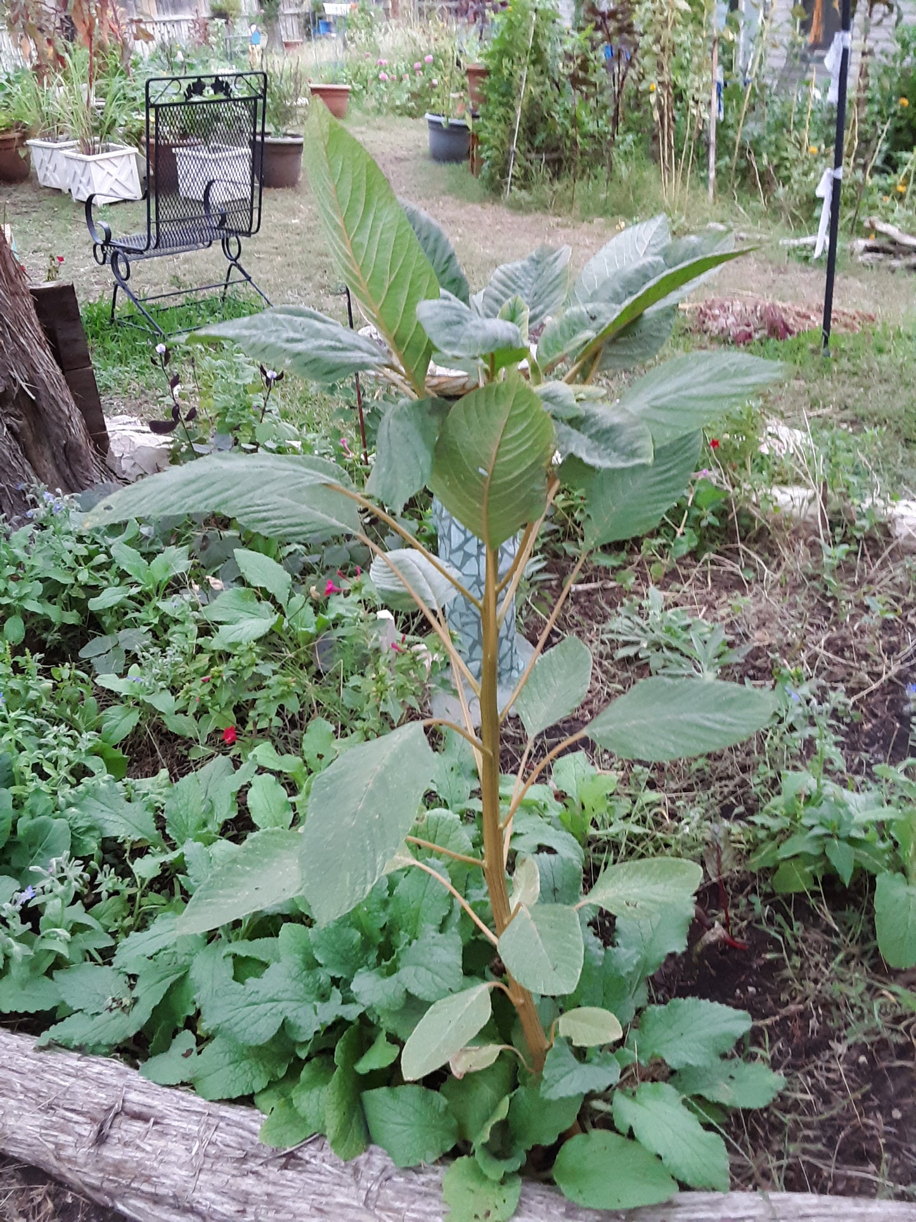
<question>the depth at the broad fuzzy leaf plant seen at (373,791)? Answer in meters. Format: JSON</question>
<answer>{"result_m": 1.31}</answer>
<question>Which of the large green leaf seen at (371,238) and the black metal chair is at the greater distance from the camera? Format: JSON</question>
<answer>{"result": "black metal chair"}</answer>
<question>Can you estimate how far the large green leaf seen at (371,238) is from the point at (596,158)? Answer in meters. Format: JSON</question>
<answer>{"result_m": 4.09}</answer>
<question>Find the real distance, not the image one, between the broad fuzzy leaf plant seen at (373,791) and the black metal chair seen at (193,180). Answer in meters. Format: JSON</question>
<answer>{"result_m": 3.36}</answer>
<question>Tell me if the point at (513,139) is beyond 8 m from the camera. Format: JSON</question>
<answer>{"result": false}</answer>
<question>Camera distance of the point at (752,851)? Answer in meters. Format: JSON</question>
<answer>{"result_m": 1.90}</answer>
